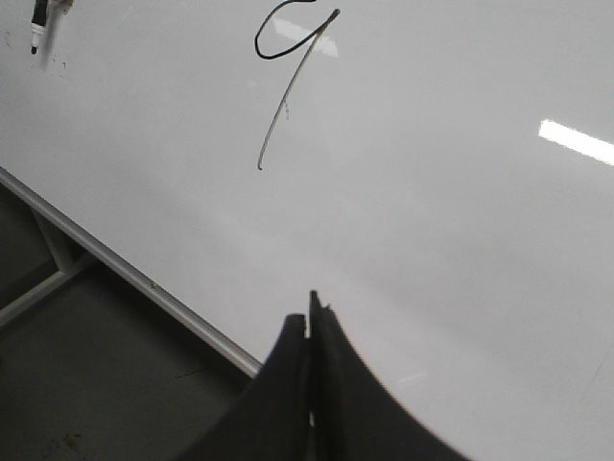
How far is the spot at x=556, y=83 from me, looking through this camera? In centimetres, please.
30.0

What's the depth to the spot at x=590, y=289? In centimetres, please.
30.3

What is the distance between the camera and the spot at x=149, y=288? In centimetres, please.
49.2

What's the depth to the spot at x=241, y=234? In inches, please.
17.0

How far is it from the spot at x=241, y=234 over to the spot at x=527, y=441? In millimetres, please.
274

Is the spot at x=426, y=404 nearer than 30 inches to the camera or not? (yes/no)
yes

